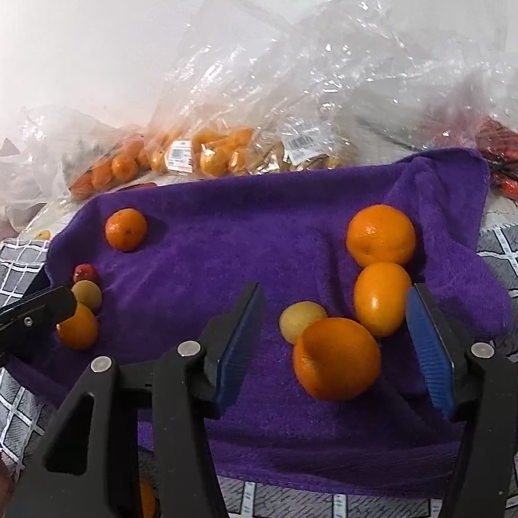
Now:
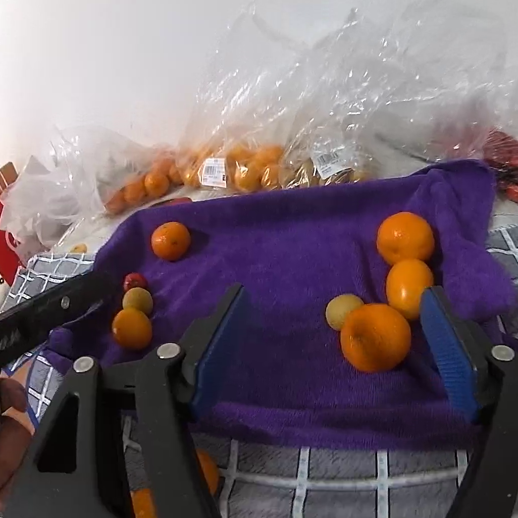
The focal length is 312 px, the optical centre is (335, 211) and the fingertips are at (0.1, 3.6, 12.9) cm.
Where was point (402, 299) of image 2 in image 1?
[372, 310]
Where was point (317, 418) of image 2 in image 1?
[265, 448]
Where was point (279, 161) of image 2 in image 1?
[248, 144]
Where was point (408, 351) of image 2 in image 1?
[376, 376]
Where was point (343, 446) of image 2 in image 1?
[294, 484]
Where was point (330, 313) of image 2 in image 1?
[285, 324]
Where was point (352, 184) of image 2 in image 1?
[325, 171]
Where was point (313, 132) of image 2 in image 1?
[284, 111]
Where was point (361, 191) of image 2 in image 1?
[334, 179]
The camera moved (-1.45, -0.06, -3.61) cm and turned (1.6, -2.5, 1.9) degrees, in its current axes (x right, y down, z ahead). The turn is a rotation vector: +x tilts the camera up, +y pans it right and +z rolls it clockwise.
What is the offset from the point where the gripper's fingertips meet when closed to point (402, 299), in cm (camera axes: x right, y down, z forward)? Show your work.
Same point in image 1: (372, 310)
Lens distortion: small
Corrected for the turn = (372, 310) rotated by (-1.6, 2.5, -1.9) degrees = (390, 319)
Parallax in y = 319 - 299 = 20 px
Pixels from centre = 319 - 211 = 108 px
Depth = (focal length × move down - pixels from centre × move ahead) / parallax = (312 × (-0.06) - 108 × (-3.61)) / 20 = (-18.72 - (-389.88)) / 20 = 371.16 / 20 = 18.6 cm
Right of the camera ≈ 4.2 cm
Down from the camera ≈ 5.5 cm
From the fingertips = (right, down, depth) - fingertips = (4.2, 5.5, 18.6) - (0.1, 3.6, 12.9) = (4.1, 1.9, 5.7) cm
Between the fingers? no
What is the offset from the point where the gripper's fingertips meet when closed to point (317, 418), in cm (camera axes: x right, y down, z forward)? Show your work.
Same point in image 1: (265, 448)
Lens distortion: too large to triangulate
Depth ≈ 12.0 cm
Right of the camera ≈ -0.8 cm
Down from the camera ≈ 9.5 cm
From the fingertips = (right, down, depth) - fingertips = (-0.8, 9.5, 12.0) - (0.1, 3.6, 12.9) = (-0.9, 5.9, -0.9) cm
Between the fingers? no
